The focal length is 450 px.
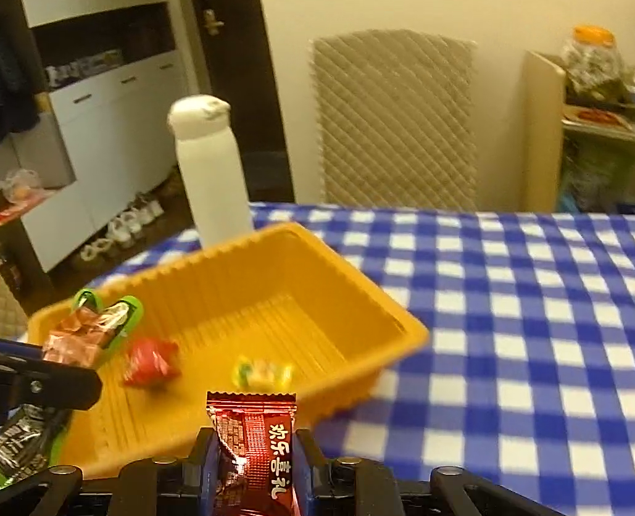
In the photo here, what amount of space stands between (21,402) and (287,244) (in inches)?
12.90

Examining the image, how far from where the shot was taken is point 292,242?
1.437ft

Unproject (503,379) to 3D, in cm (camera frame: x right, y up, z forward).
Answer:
(15.0, -9.0, 33.6)

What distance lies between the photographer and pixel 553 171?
892 mm

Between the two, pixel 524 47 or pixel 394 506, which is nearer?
pixel 394 506

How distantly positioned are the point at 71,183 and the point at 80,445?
7.029 ft

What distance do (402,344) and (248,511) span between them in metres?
0.190

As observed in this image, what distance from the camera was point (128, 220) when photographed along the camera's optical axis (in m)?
2.348

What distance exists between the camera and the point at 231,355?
389 mm

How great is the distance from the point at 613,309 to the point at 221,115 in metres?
0.451

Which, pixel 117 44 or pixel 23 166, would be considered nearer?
pixel 23 166

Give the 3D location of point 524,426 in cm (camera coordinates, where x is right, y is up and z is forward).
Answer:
(15.4, -11.4, 29.5)

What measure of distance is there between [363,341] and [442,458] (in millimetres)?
110

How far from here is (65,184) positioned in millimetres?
2055

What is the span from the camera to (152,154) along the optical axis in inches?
105.80

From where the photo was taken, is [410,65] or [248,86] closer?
[410,65]

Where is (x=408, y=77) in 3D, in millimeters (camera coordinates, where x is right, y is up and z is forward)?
(240, 463, 1103)

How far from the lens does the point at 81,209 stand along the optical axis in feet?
7.090

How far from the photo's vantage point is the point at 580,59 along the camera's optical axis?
0.913 m

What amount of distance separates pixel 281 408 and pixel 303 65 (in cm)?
132.8

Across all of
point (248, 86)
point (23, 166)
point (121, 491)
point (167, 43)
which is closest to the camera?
point (121, 491)

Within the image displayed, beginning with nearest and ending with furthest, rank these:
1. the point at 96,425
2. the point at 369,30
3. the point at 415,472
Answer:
the point at 415,472, the point at 96,425, the point at 369,30

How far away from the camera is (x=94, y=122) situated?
7.158 ft
